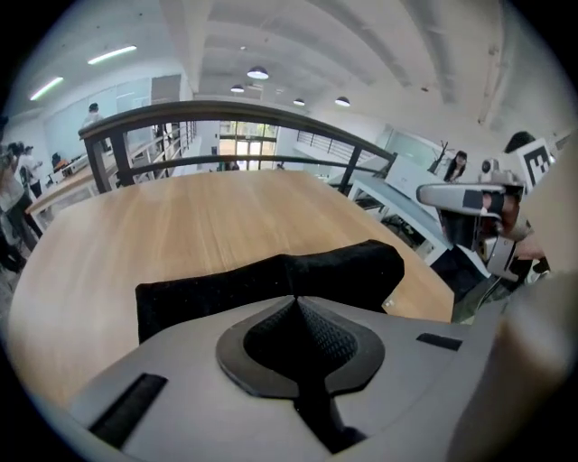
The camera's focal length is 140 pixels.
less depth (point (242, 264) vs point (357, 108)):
point (242, 264)
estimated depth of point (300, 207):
38 cm
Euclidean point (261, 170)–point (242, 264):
46 cm
